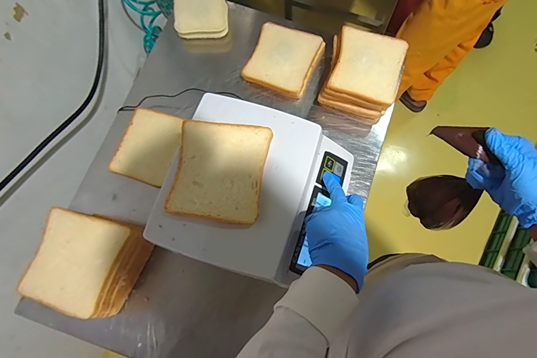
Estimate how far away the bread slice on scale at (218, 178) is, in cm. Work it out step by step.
Opposite edges: (228, 123), (209, 219)
Real size ~ 13.4 cm
Size in the image = sqrt((228 - 209)**2 + (219 - 123)**2) = 98 px
Focal length ~ 300 px
Distance from the camera = focal length * real size / size in the image = 300 * 13.4 / 98 = 41.0 cm
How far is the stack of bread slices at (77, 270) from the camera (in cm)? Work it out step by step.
Opposite edges: (106, 217), (65, 315)
Real size ~ 16.8 cm
Size in the image = sqrt((106 - 65)**2 + (315 - 217)**2) = 106 px
Distance from the camera = focal length * real size / size in the image = 300 * 16.8 / 106 = 47.5 cm
